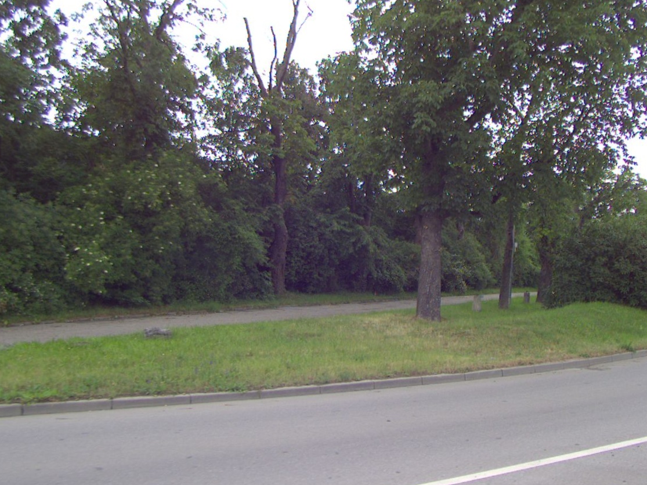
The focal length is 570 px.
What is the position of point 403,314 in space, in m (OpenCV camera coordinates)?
(2.42, 2.08, 17.20)

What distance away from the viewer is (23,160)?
20241 mm

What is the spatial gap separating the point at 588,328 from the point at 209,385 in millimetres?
11486

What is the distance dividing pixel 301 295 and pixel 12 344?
1599 centimetres

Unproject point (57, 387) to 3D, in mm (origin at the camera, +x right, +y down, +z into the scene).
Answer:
(-3346, 1752, 7060)

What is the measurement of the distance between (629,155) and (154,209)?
1514 cm

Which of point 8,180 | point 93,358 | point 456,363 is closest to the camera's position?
point 93,358

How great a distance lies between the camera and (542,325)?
1462 centimetres

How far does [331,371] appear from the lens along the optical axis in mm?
9080

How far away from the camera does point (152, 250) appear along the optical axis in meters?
18.2

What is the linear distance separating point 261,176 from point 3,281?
37.3 feet

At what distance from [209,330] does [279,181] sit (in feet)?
48.0

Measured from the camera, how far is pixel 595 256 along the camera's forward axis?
2170 cm

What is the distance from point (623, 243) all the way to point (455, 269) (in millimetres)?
17170

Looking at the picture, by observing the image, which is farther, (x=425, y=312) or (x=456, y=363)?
(x=425, y=312)

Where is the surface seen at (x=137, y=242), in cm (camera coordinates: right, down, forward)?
(-576, 1, 1765)

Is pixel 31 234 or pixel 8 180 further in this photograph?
pixel 8 180

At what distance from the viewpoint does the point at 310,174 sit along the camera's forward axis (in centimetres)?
3428

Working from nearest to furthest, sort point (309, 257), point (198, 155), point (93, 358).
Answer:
point (93, 358), point (198, 155), point (309, 257)

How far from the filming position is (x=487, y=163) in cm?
1626

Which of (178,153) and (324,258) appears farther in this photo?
(324,258)

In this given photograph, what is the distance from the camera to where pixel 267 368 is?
28.8ft

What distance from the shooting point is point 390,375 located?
928 cm
